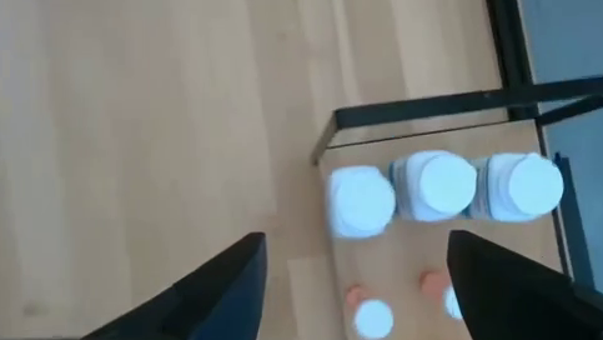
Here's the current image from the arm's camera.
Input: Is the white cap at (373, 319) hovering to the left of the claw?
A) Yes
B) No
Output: B
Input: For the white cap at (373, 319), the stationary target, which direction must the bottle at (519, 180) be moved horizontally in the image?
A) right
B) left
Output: B
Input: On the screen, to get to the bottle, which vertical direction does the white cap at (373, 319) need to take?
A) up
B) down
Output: A
